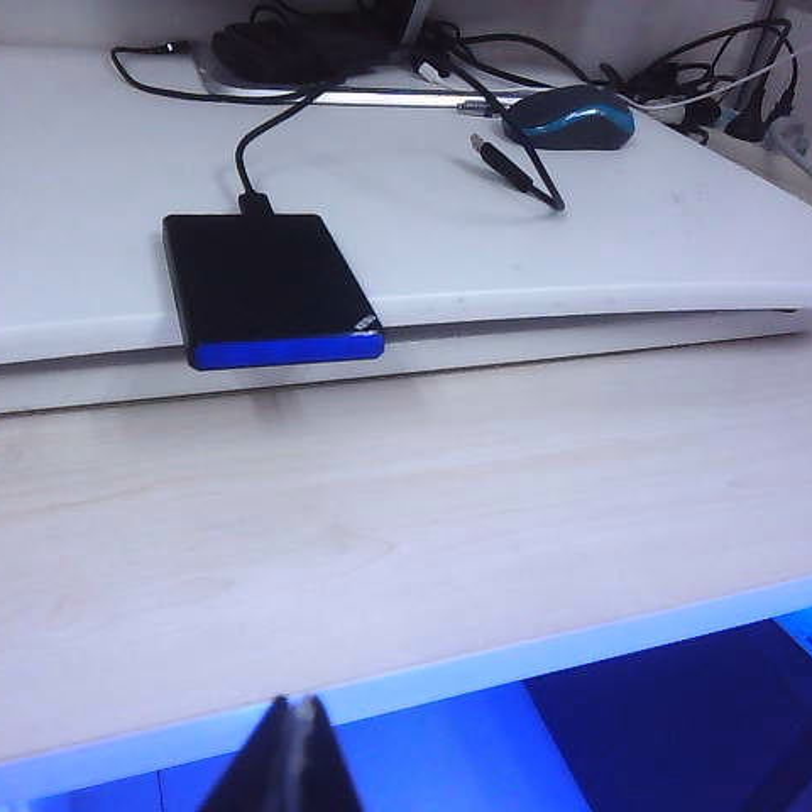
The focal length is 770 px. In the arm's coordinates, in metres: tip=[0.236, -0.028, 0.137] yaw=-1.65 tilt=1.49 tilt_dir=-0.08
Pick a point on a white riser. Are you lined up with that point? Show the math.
White riser: at (36, 220)
Where the gripper would land if lowered straight down: below the image
Offset right in the image ≈ -0.152 m
Offset up in the image ≈ 0.298 m
Image right, in the arm's axes = (cos(yaw), sin(yaw)) = (cos(-1.65), sin(-1.65)) = (-0.079, -0.997)
Image up, in the arm's axes = (-sin(yaw), cos(yaw)) = (0.997, -0.079)
Move = offset right × image right + offset up × image up = -0.152 × (-0.079, -0.997) + 0.298 × (0.997, -0.079) = (0.309, 0.128) m
New position = tip + move = (0.236, -0.028) + (0.309, 0.128) = (0.545, 0.100) m
Distance to move = √(0.309² + 0.128²) = 0.334 m
Lined up (within 0.02 m)? 0.334 ≥ 0.02, so no
